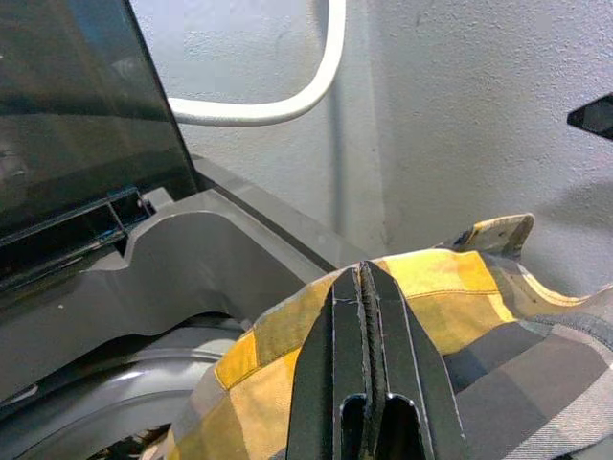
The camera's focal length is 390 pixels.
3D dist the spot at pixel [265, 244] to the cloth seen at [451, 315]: 140 mm
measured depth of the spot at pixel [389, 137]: 621 mm
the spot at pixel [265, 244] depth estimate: 248 mm
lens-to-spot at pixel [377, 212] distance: 670 mm
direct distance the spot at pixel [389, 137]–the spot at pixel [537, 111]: 217 mm
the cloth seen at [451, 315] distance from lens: 131 mm
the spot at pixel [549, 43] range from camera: 418 mm
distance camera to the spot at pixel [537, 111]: 457 mm
